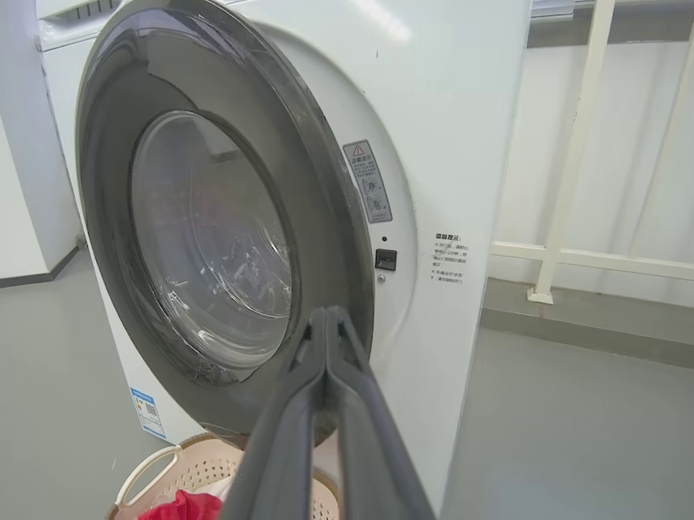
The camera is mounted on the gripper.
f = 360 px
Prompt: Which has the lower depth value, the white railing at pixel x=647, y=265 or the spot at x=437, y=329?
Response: The spot at x=437, y=329.

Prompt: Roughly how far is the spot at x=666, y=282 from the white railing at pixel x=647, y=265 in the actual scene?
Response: 18.9 cm.

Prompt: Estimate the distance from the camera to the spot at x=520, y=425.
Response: 75.1 cm.

